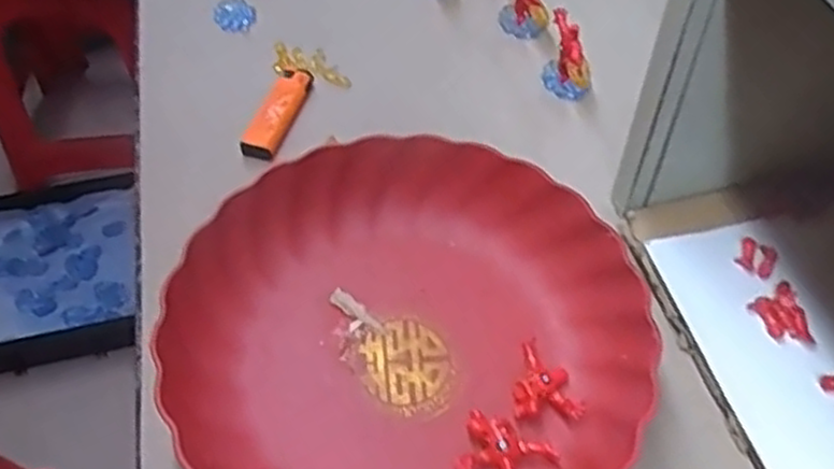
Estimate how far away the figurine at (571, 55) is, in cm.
55.7
